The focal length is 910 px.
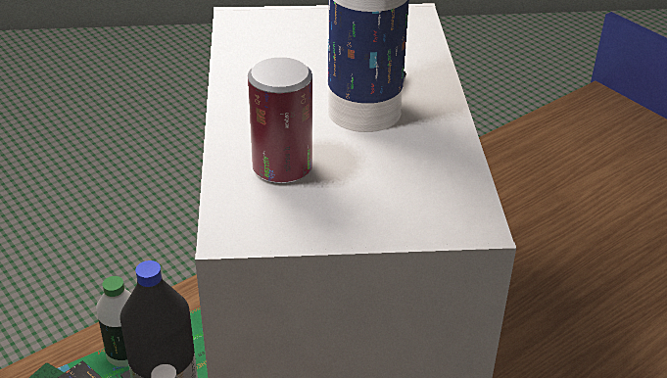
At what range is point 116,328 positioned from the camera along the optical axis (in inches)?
52.80

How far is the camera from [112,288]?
1.32 m

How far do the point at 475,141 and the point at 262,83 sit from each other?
0.904 feet

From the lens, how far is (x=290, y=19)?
1265 millimetres

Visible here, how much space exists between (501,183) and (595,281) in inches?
11.61

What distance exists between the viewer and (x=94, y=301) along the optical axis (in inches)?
103.73

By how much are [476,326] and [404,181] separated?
6.78 inches

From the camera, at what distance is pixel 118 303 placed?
4.356ft

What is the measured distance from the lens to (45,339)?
2518 mm

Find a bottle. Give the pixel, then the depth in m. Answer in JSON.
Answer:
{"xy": [159, 339], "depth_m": 1.133}

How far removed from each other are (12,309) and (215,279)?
1.90 metres

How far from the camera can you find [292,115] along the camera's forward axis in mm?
918

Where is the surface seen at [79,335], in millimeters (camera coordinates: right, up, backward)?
(-403, -232, -1444)

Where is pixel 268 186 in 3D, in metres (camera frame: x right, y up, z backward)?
(-0.069, 0.003, -0.971)

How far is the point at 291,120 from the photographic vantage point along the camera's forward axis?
0.92 metres

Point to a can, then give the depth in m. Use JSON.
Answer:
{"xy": [281, 118], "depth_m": 0.918}
